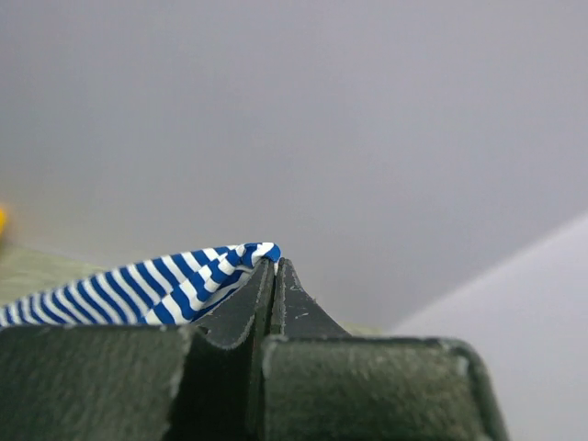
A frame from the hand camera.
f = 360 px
Prompt: Compute the depth of the surface at <389, 93> in camera coordinates. Report lengths in cm. Digits only.
Response: 48.1

Prompt: closer one? the surface at <406, 226> / the surface at <130, 369>
Response: surface at <130, 369>

Prompt: Tell me the distance between the surface at <389, 93> and the surface at <406, 226>. Report lengths in cm. Digits only.
Response: 29.5

Prompt: Say the depth of the surface at <310, 123>. Report lengths in cm. Digits only.
Response: 50.1

